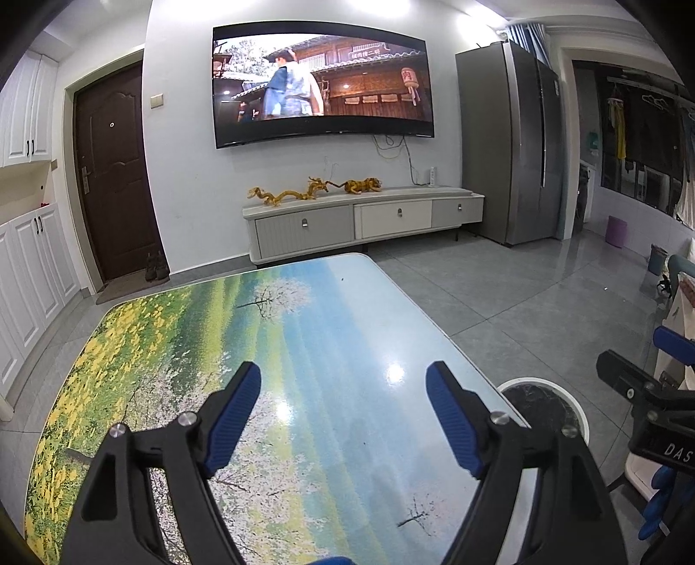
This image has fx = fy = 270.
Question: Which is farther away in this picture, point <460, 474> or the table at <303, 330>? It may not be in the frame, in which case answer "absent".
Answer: table at <303, 330>

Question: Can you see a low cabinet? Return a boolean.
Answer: True

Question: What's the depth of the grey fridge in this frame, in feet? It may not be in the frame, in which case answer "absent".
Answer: 4.8

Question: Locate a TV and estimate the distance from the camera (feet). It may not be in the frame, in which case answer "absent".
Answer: <321, 82>, 4.2 ft

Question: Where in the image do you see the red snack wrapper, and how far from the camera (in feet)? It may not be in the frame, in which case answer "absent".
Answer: absent

